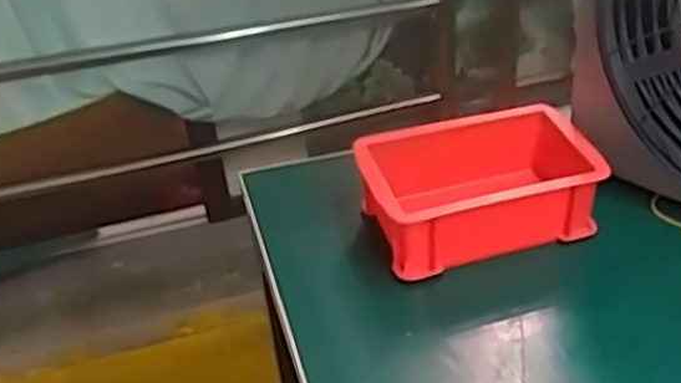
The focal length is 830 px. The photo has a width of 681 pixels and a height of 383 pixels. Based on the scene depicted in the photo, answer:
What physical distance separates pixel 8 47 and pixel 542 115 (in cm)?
108.1

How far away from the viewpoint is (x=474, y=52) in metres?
1.642

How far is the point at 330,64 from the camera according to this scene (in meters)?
1.516

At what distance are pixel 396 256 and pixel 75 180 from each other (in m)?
1.135

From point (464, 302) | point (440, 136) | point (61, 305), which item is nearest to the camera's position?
point (464, 302)

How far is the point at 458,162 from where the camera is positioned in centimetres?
57.6

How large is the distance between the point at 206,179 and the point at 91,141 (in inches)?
8.74

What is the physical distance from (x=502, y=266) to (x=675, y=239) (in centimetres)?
12.1

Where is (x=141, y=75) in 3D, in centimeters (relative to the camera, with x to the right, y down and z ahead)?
(-33.4, -20.0, 149.9)

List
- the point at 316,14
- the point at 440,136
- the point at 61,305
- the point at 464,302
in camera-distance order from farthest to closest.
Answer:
the point at 61,305 > the point at 316,14 > the point at 440,136 > the point at 464,302

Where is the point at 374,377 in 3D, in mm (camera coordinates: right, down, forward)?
(20, 106, 472)

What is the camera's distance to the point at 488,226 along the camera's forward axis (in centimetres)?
50.6

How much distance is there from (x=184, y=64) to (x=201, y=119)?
0.374 feet

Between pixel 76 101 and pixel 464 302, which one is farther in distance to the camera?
pixel 76 101

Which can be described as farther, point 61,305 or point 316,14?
point 61,305

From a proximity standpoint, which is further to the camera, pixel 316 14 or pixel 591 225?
pixel 316 14

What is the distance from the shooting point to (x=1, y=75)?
4.711 ft

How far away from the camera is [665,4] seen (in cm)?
49.3

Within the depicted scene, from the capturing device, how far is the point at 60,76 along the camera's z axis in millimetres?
1452

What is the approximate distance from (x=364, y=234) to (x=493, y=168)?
4.14 inches

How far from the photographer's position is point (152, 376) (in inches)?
66.02

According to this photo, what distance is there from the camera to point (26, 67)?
4.699ft

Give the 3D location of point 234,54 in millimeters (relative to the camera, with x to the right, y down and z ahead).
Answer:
(-177, -238, 1483)
